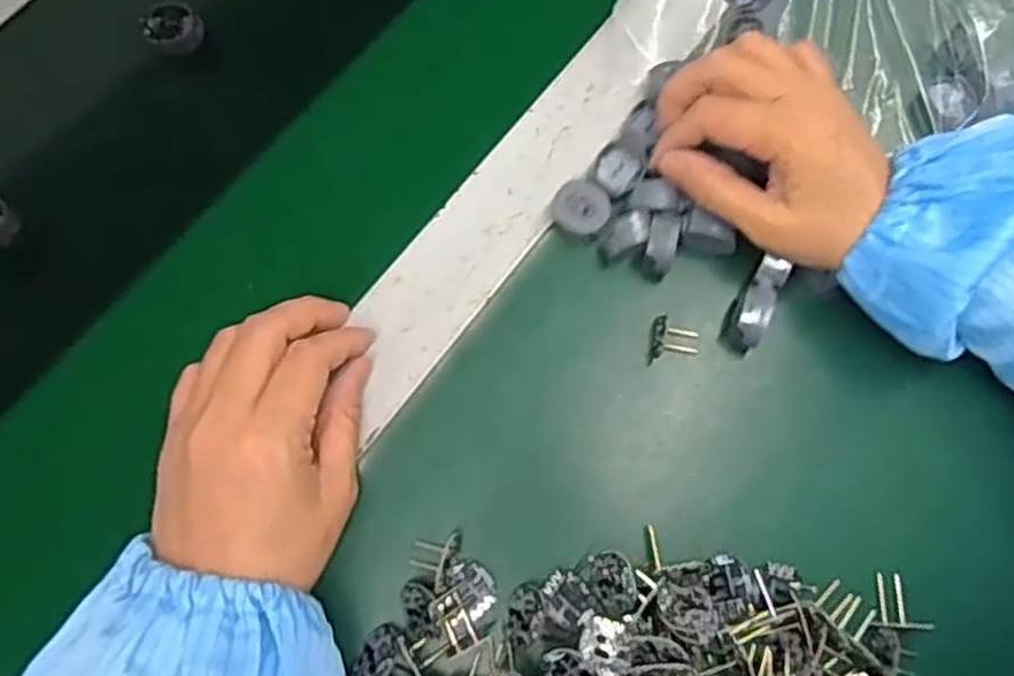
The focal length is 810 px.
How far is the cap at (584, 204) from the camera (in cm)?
40.8
